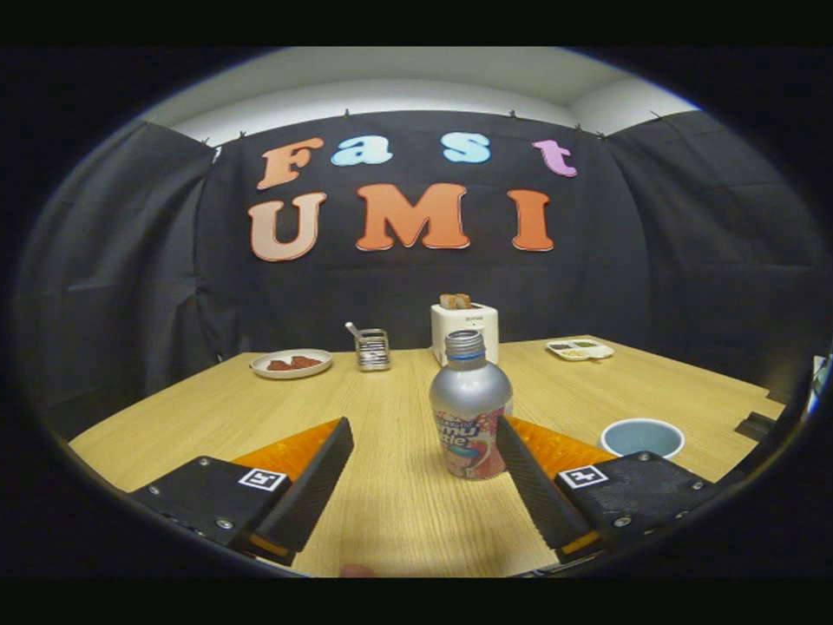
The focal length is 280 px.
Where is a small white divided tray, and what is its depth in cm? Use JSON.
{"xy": [580, 349], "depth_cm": 64.4}
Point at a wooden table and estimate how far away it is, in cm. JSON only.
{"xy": [391, 512], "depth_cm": 19.0}
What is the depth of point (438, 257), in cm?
81.6
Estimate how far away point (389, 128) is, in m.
0.751
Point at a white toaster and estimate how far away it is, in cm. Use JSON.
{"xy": [462, 320], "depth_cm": 57.3}
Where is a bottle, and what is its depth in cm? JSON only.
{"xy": [469, 408], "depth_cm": 20.5}
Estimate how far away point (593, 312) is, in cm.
84.9
